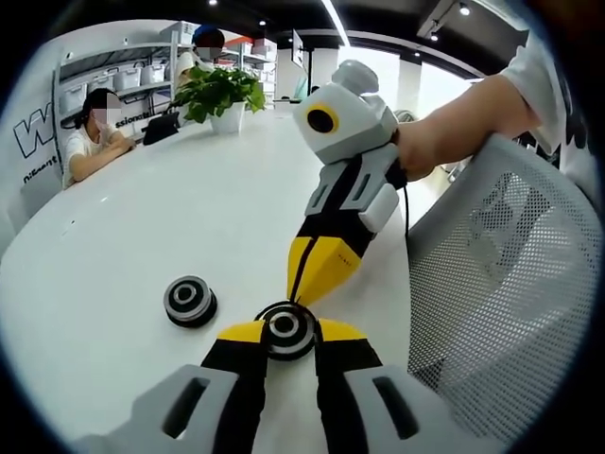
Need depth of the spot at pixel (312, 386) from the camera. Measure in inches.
Approx. 4.1 in.
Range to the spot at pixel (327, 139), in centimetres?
Approx. 15.2 cm.
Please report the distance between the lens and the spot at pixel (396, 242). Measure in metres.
Approx. 0.228 m.
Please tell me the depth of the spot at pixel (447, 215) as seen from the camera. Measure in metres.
Approx. 0.195 m.
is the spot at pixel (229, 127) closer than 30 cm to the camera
No.
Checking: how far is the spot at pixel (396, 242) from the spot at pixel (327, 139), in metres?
Approx. 0.153 m.
